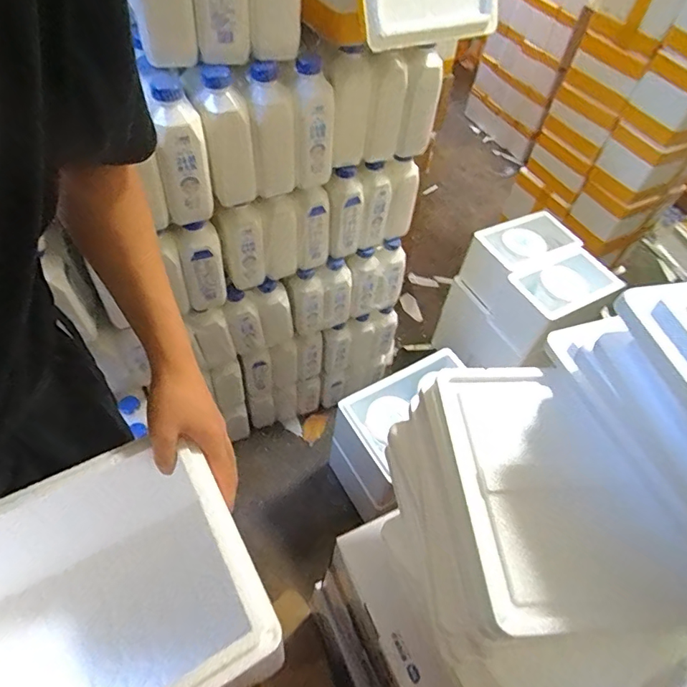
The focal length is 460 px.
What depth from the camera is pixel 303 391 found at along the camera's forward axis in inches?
52.50

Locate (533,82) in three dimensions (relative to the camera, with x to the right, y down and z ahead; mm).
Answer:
(852, -1170, 2083)

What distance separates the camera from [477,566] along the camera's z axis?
35.6 cm

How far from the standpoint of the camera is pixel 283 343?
1118 mm

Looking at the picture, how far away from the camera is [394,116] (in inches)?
32.64

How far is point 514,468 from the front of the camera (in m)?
0.408

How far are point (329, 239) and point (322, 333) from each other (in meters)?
0.277

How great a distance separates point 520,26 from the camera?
6.796ft

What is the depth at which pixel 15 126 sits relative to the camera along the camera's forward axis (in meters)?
0.222

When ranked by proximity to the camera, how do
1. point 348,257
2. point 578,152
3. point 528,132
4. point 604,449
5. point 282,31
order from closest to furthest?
point 604,449 < point 282,31 < point 348,257 < point 578,152 < point 528,132

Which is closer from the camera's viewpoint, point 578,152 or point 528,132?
point 578,152

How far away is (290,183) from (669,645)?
0.776 meters

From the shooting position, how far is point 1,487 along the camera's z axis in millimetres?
400

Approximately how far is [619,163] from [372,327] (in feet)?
2.644

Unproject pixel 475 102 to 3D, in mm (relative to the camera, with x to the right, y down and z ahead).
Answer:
(678, -1239, 2390)

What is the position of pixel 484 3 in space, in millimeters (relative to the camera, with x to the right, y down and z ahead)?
(214, -516, 705)

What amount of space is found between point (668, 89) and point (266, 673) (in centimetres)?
148.4

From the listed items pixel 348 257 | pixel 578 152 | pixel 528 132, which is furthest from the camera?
pixel 528 132

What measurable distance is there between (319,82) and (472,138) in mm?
2027

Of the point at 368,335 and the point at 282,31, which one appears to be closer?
the point at 282,31

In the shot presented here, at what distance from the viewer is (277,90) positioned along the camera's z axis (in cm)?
68.9

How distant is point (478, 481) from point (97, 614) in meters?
0.423

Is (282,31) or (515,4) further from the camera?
(515,4)
